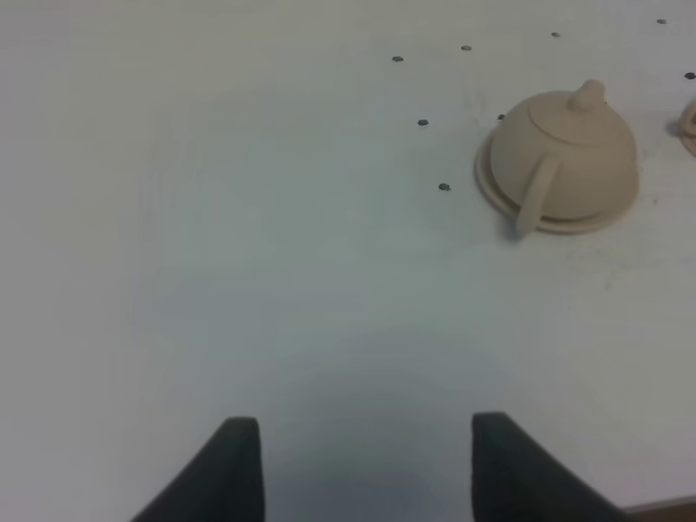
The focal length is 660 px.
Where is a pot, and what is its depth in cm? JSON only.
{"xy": [567, 159], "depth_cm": 34.8}
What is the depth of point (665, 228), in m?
0.39
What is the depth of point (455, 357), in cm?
33.4
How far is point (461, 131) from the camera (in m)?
0.44
